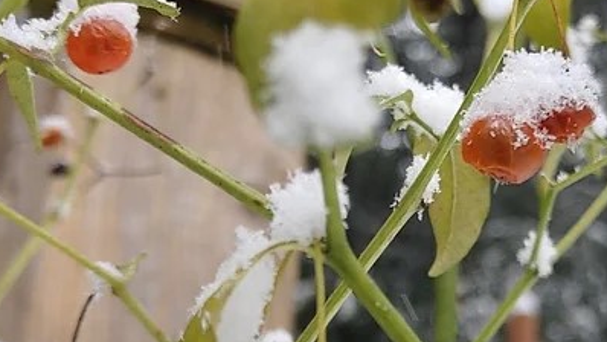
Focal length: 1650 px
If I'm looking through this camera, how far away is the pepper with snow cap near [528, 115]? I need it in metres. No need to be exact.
0.25 metres
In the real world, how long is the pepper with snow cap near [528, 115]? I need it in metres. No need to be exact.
0.02 metres
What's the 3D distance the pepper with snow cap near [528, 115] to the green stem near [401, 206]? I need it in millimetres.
26 millimetres
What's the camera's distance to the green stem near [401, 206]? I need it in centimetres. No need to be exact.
24 centimetres
